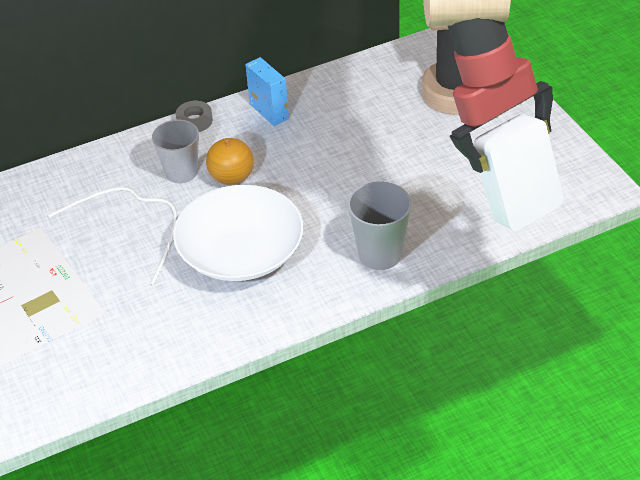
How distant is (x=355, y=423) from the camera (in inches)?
96.47

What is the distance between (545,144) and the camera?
59.50 inches

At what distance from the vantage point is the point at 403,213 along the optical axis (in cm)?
178.5

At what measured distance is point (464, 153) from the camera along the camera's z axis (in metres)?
1.48

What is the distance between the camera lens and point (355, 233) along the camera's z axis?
69.71 inches

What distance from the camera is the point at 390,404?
2.48m

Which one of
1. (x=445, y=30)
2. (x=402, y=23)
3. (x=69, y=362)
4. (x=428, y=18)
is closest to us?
(x=428, y=18)

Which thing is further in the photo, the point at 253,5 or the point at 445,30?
the point at 253,5

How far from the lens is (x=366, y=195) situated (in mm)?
1790

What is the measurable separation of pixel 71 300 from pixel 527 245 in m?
0.66

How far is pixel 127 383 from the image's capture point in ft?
5.52

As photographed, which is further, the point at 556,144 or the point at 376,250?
the point at 556,144

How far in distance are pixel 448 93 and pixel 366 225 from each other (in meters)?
0.39

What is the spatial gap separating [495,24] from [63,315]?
2.448 feet

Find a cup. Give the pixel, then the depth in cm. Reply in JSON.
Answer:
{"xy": [379, 209], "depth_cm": 181.0}

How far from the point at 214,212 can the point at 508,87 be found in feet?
1.88

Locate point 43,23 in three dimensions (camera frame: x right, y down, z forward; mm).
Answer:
(-476, -373, 2174)

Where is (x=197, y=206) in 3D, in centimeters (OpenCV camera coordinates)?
(-18.0, -4.9, 185.7)
